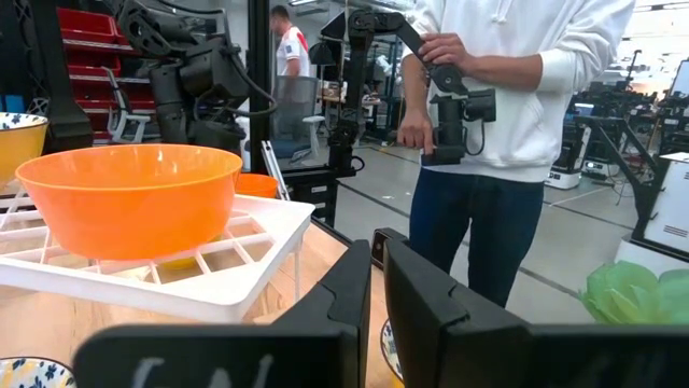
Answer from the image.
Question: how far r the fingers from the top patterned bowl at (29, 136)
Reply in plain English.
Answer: From the fingertips, the distance to the top patterned bowl at (29, 136) comes to 12.5 inches.

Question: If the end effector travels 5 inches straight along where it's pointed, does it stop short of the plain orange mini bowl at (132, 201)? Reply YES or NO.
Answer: NO

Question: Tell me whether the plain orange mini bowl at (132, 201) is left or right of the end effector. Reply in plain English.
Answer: To grasp the plain orange mini bowl at (132, 201), the jaws have to slide left.

